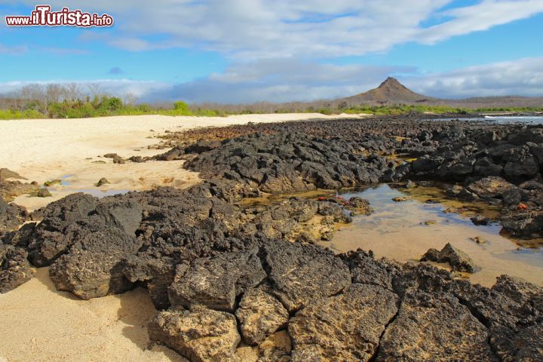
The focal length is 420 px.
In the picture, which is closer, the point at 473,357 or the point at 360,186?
the point at 473,357

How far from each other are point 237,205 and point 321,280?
6163mm

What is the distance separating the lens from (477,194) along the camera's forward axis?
10.7 metres

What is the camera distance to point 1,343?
387cm

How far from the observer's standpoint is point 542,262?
6621mm

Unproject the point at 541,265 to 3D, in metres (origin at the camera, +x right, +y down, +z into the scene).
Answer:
(4.13, 1.30, 6.45)

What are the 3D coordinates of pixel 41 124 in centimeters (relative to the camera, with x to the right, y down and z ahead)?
(-1514, -369, 2770)

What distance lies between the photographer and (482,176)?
12328 mm

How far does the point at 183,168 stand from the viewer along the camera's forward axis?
14305 millimetres

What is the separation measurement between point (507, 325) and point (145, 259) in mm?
3594

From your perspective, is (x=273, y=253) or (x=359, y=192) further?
(x=359, y=192)

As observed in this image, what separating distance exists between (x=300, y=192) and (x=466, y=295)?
808 centimetres

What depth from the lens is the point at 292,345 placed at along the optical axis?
150 inches

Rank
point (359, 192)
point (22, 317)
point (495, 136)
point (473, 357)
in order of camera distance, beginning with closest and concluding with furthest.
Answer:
point (473, 357), point (22, 317), point (359, 192), point (495, 136)

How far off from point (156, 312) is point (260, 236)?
1.46 metres

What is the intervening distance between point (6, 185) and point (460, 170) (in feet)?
41.3

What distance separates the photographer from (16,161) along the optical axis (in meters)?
15.1

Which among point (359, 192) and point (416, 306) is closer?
point (416, 306)

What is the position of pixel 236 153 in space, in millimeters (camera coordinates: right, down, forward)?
(-1202, -944, 14453)

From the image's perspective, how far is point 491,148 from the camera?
14.3 m

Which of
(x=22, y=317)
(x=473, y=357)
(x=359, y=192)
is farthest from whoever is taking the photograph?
(x=359, y=192)

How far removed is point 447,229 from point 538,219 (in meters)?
1.65

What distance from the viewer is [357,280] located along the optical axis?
429 cm
